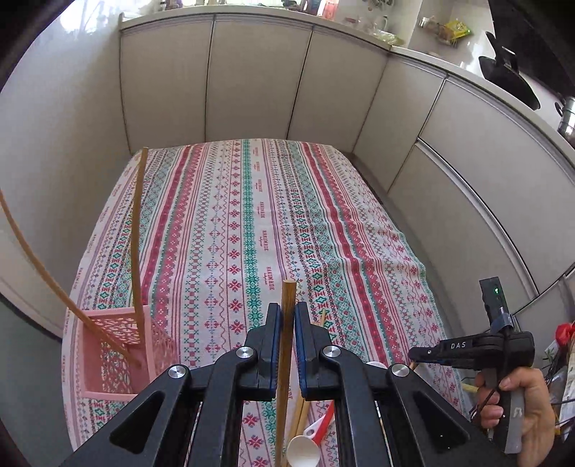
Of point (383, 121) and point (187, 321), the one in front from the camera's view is point (187, 321).
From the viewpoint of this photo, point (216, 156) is 474 mm away.
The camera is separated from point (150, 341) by 137 mm.
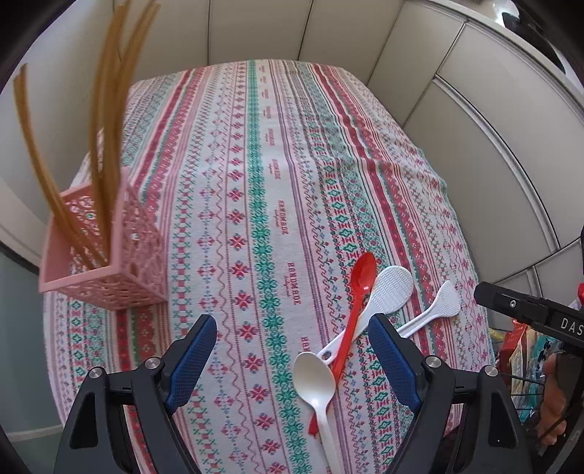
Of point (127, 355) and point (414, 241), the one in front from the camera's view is point (127, 355).
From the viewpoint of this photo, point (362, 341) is 206 mm away.
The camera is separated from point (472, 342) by 226 mm.
